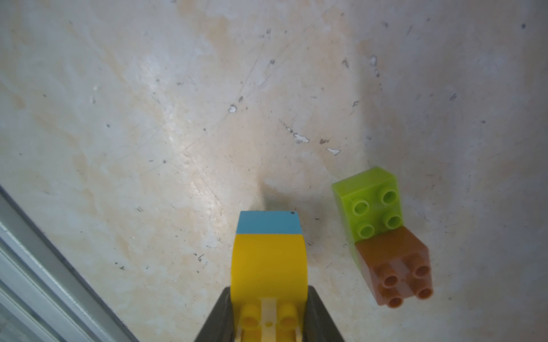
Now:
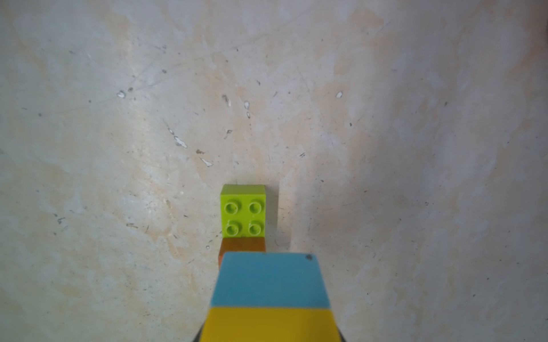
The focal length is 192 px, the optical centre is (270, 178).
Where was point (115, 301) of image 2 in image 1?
hidden
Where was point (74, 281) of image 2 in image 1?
hidden
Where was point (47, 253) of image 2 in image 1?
[194, 291]
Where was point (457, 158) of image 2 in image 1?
out of view
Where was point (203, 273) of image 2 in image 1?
[343, 274]
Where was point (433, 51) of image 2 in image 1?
out of view
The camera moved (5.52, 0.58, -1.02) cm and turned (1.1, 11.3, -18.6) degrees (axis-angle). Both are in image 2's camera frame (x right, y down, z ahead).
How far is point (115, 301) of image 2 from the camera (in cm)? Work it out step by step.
Match in image 1: hidden, so can't triangulate
Estimated depth ≈ 16.2 cm
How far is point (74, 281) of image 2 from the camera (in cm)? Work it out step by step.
Match in image 1: hidden, so can't triangulate
Estimated depth ≈ 15.3 cm
